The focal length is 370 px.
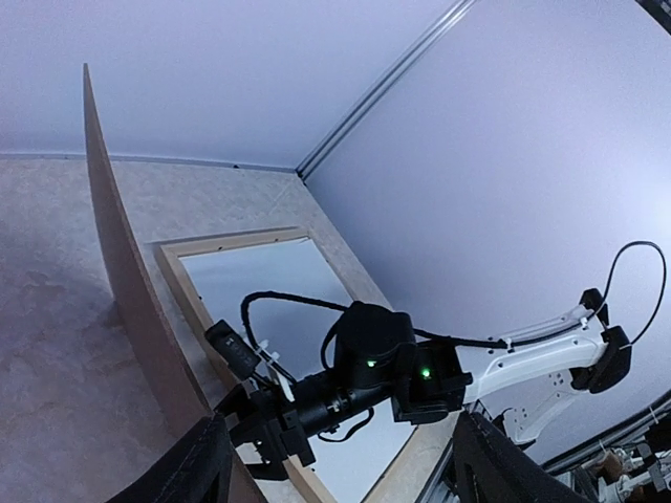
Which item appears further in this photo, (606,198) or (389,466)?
(606,198)

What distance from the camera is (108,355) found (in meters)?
0.335

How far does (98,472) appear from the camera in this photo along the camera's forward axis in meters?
0.250

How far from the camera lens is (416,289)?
0.882 m

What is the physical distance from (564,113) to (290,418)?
0.769 m

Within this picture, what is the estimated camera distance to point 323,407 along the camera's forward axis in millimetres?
315

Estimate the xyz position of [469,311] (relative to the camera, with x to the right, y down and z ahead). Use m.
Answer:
(0.307, 0.138, 0.815)

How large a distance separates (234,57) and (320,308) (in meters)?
0.449

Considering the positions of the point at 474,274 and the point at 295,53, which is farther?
the point at 474,274

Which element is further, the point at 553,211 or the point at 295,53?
the point at 553,211

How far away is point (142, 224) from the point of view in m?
0.480

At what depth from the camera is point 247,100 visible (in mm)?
636

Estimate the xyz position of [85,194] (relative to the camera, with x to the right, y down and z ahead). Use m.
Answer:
(-0.351, -0.081, 0.432)

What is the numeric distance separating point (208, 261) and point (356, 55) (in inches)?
20.45

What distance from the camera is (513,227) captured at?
0.742 metres

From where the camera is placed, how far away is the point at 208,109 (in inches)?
23.31

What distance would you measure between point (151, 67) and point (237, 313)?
0.380 meters

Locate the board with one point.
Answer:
(115, 272)
